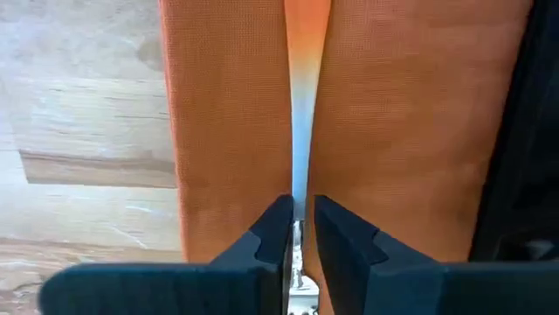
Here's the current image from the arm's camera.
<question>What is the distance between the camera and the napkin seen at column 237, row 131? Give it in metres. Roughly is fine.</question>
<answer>0.10 metres</answer>
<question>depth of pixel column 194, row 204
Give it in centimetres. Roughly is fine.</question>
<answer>11 centimetres</answer>
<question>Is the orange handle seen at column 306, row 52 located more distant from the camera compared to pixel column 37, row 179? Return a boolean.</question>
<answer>false</answer>
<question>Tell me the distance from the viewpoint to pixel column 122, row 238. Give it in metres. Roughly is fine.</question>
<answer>0.13 metres</answer>
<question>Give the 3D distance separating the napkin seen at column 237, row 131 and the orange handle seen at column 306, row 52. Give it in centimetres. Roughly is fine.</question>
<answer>4 centimetres</answer>
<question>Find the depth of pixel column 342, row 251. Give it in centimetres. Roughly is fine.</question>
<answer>7 centimetres</answer>
